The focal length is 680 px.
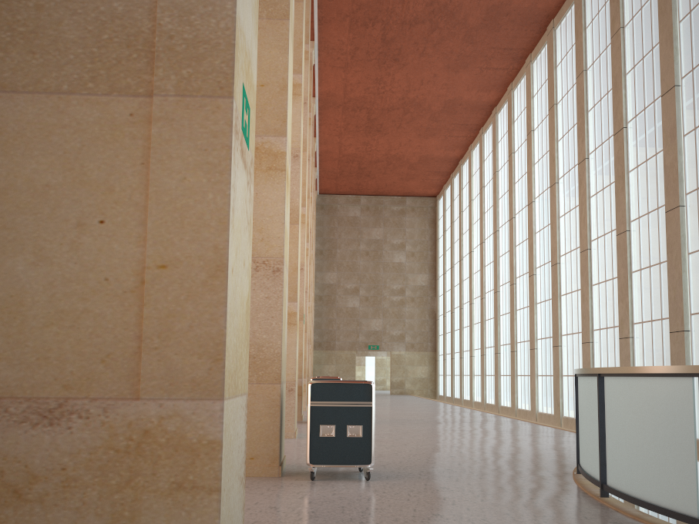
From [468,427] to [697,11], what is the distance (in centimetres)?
1367

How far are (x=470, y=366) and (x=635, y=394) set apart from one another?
37449 mm

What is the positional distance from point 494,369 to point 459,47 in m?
17.8

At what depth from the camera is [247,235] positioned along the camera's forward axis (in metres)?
5.70

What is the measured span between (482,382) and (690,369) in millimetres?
35236

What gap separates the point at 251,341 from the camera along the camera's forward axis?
11045mm

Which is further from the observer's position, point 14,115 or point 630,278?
point 630,278

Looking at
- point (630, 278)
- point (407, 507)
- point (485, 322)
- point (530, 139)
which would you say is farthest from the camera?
point (485, 322)

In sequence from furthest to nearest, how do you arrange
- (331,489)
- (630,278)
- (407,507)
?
(630,278), (331,489), (407,507)

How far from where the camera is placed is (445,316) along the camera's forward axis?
180 ft

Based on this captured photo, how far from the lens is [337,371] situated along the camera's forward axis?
57.8 metres

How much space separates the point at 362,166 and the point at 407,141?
21.2 ft

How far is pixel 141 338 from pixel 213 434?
0.80 m

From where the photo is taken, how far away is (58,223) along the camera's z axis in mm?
4629

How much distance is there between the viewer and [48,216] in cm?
463

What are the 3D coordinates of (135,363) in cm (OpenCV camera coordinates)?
(-142, 67, 450)

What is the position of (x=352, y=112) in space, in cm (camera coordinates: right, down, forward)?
(19, -895, 4171)

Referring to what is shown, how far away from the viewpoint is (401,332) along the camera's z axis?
58.6 m

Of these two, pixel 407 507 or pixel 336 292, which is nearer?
pixel 407 507

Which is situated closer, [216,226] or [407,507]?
[216,226]

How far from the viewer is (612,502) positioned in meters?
8.65

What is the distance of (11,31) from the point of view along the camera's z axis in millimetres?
4834

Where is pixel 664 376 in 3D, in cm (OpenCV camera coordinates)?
(349, 127, 745)
